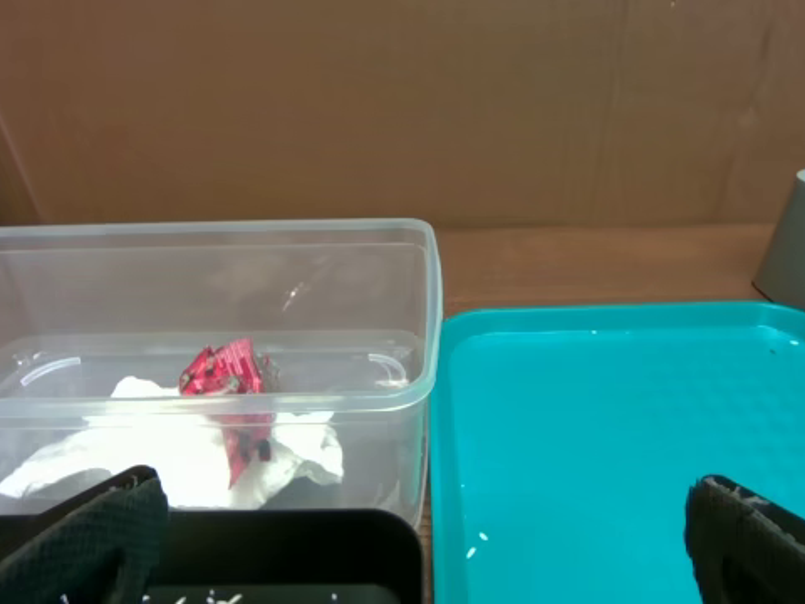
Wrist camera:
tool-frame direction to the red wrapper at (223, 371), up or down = down
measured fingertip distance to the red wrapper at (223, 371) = 250 millimetres
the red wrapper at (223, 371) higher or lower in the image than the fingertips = higher
